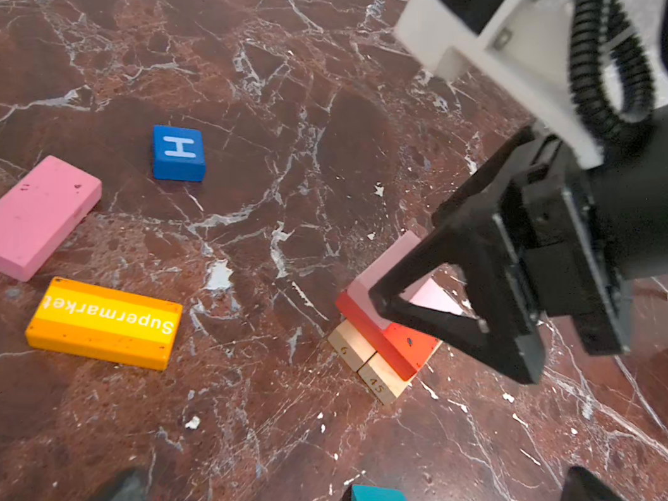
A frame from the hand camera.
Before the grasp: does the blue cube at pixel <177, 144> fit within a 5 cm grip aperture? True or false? True.
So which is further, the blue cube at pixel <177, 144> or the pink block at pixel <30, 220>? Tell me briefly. Farther: the blue cube
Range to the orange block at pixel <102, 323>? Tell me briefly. Close to 19.6 cm.
